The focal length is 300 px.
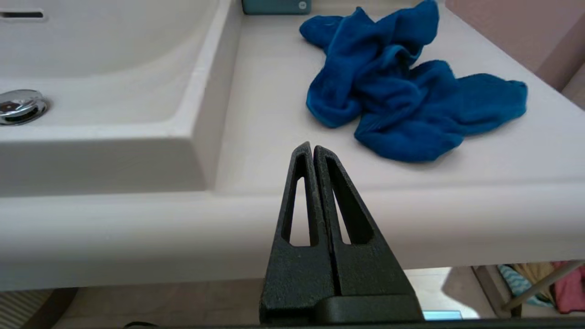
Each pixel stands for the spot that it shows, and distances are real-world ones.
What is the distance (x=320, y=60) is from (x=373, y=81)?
0.14 meters

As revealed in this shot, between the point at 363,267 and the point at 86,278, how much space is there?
0.760 feet

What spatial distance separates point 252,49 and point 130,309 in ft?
2.86

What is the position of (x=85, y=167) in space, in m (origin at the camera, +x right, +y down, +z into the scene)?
(-0.144, 0.001, 0.201)

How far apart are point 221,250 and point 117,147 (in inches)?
3.87

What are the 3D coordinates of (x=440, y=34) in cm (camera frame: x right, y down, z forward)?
(23.1, -20.8, 46.0)

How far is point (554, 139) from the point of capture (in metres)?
0.27

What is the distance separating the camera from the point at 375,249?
0.08 metres

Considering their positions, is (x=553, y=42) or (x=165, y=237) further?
(x=553, y=42)

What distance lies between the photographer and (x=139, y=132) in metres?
0.19

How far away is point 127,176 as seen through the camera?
20.9 centimetres

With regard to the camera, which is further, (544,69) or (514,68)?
(544,69)

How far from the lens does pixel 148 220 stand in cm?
20.6

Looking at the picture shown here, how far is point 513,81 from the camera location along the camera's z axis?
0.32 m

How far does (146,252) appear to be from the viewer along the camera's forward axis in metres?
0.21

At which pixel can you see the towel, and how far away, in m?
(402, 92), 0.260 m

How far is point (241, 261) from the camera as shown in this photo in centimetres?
21.6
